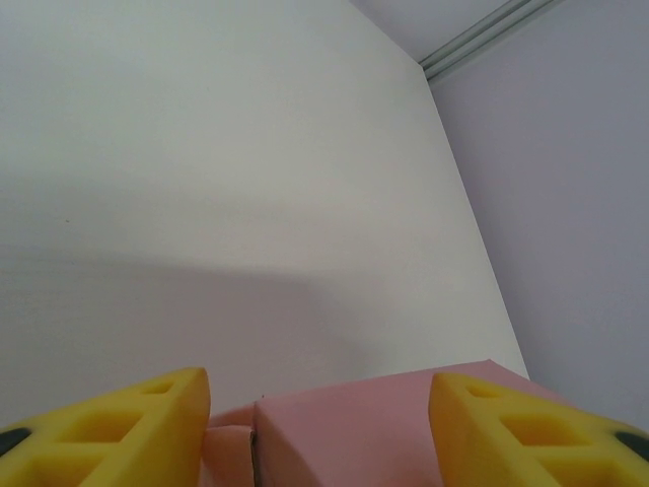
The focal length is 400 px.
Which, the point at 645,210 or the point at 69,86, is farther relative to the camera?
the point at 645,210

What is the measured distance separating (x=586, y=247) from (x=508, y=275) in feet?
0.370

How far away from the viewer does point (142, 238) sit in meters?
0.188

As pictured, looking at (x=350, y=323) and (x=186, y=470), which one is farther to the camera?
(x=350, y=323)

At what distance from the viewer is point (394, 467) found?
8.9 cm

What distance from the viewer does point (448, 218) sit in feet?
1.695

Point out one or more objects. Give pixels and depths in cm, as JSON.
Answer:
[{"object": "box", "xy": [355, 432], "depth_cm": 9.7}]

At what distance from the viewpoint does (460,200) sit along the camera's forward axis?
580mm

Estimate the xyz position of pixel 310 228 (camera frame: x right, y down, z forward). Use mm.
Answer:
(-7, -11, 288)

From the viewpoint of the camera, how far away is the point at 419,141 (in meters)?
0.528

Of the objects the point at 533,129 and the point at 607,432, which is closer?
the point at 607,432

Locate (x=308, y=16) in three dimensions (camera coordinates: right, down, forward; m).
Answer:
(-0.012, -0.230, 0.401)

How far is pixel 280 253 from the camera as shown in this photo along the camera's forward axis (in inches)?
10.06

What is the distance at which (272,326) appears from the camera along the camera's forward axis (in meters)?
0.230

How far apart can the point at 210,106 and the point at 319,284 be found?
137 millimetres

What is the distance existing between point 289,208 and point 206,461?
202 mm

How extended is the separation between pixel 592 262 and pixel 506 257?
11.5 centimetres

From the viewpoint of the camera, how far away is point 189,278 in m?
0.200
